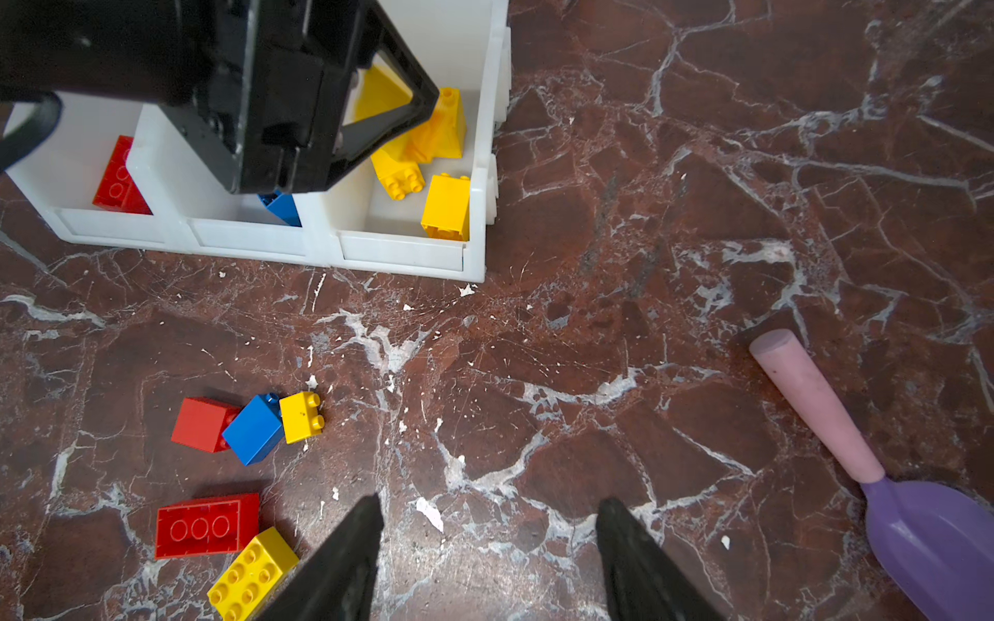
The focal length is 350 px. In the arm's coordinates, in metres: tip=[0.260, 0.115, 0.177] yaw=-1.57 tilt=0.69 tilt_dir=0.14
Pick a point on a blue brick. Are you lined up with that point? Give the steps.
Blue brick: pixel (281, 207)
Going straight down, the gripper lands at: (507, 438)
Gap right in the image ≈ -0.170 m
Gap up in the image ≈ 0.164 m
Image right, in the arm's axes = (cos(yaw), sin(yaw)) = (cos(-1.57), sin(-1.57)) = (0.001, -1.000)
Image up, in the arm's axes = (-sin(yaw), cos(yaw)) = (1.000, 0.001)
Move = gap right × image right + gap up × image up = -0.170 × (0.001, -1.000) + 0.164 × (1.000, 0.001) = (0.164, 0.170) m
New position = tip + move = (0.260, 0.115) + (0.164, 0.170) = (0.424, 0.285) m
Distance to move = √(0.164² + 0.170²) = 0.236 m
Lined up (within 0.02 m)? 0.236 ≥ 0.02, so no
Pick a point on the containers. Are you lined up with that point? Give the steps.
Containers: pixel (400, 252)
Going straight down, the gripper lands at: (507, 438)
Gap right in the image ≈ -0.072 m
Gap up in the image ≈ 0.124 m
Image right, in the arm's axes = (cos(yaw), sin(yaw)) = (cos(-1.57), sin(-1.57)) = (0.001, -1.000)
Image up, in the arm's axes = (-sin(yaw), cos(yaw)) = (1.000, 0.001)
Move = gap right × image right + gap up × image up = -0.072 × (0.001, -1.000) + 0.124 × (1.000, 0.001) = (0.124, 0.072) m
New position = tip + move = (0.260, 0.115) + (0.124, 0.072) = (0.384, 0.187) m
Distance to move = √(0.124² + 0.072²) = 0.143 m
Lined up (within 0.02 m)? 0.143 ≥ 0.02, so no
